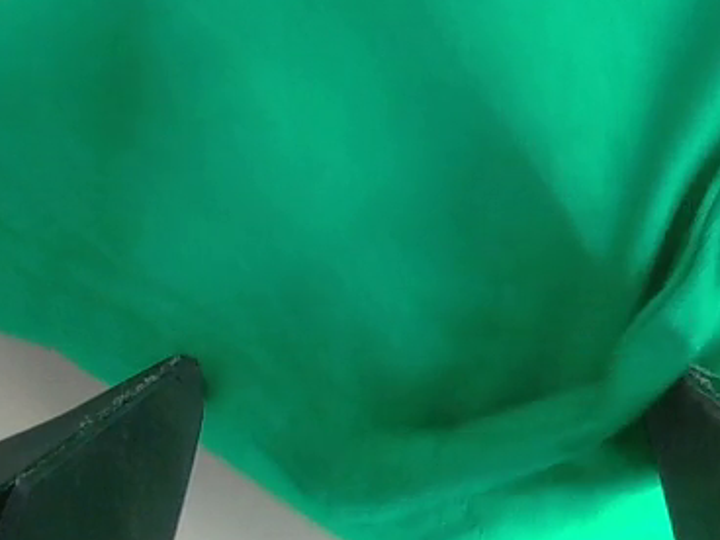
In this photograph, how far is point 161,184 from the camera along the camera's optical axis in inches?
5.29

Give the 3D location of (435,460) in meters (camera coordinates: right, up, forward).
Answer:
(0.016, -0.040, 0.158)

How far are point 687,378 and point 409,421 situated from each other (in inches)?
2.23

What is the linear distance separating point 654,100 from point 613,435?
0.226ft

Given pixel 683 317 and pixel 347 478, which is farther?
pixel 347 478

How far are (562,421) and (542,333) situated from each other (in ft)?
0.066

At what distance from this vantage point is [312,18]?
120 mm

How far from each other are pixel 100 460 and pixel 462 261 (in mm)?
69

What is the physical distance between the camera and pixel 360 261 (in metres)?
0.139

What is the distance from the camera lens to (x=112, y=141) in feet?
0.431

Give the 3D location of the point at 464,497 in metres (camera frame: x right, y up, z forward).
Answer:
(0.023, -0.050, 0.165)

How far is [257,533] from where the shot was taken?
183 mm

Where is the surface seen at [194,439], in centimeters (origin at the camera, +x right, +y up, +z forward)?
(-3.1, -3.2, 14.6)

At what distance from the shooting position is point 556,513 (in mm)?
163

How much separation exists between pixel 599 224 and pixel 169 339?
3.29 inches

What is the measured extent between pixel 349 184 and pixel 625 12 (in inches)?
2.06

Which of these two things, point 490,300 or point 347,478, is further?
point 347,478

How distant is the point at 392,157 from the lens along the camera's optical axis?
129 millimetres

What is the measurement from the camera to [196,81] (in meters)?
0.125

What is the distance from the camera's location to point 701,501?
0.379 feet

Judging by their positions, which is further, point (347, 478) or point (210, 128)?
point (347, 478)
